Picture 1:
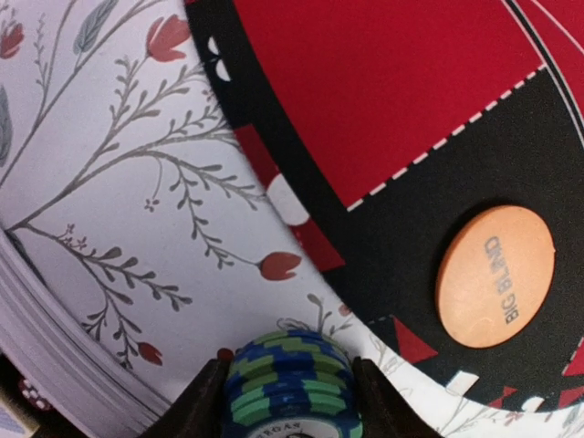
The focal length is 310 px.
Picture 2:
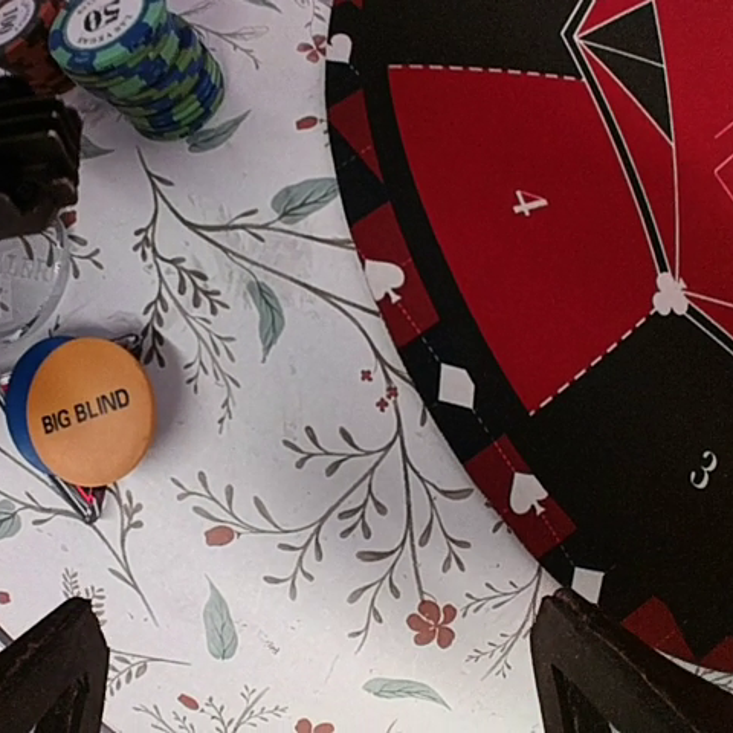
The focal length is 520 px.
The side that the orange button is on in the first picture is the right.
